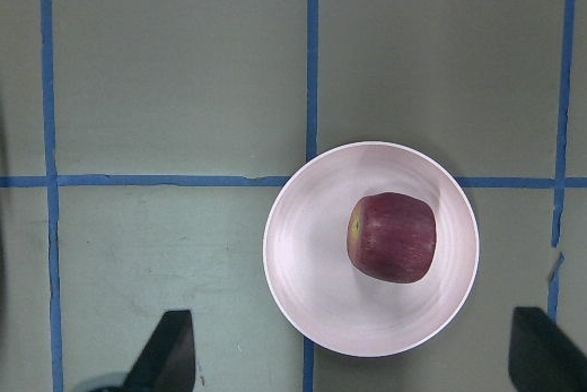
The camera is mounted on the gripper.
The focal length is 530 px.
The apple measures 77 millimetres across.
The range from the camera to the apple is 421 millimetres.
